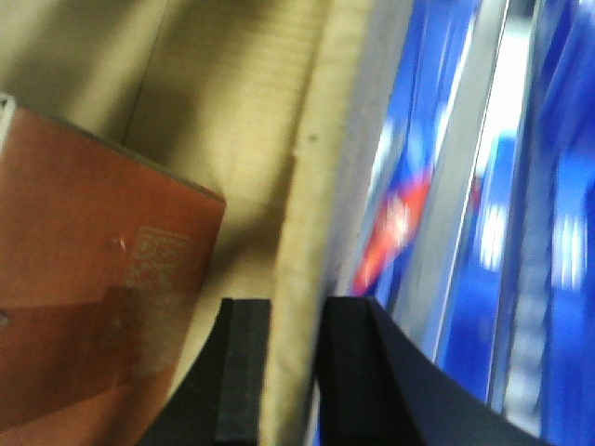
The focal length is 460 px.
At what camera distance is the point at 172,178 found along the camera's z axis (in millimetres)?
185

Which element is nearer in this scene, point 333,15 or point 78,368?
point 333,15

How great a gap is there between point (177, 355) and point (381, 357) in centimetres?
16.9

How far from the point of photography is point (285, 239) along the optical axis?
77 mm

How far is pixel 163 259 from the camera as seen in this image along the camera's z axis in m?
0.192

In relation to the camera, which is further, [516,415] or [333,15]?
[516,415]

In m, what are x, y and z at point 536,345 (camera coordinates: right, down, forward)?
(0.203, 0.118, 0.392)

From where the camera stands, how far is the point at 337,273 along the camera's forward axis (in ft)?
0.374

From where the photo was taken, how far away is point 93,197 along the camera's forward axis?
0.146 metres

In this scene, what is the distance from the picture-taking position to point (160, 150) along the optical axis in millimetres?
263

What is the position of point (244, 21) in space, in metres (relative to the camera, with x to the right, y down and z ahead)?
(-0.031, -0.110, 0.273)

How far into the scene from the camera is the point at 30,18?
287mm

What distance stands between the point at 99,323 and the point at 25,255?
4.7 cm

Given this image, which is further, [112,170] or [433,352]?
[433,352]

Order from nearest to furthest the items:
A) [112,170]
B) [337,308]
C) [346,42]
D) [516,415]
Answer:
[346,42] → [337,308] → [112,170] → [516,415]

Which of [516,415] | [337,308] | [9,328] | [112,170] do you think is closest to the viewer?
[337,308]

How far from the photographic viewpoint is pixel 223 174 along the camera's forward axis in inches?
10.07

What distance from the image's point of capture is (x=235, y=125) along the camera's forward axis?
0.261m

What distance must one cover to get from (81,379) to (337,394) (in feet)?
0.388

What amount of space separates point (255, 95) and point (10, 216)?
167 mm

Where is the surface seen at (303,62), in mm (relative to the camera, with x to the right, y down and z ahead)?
(3, -84, 265)

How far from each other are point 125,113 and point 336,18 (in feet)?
0.730
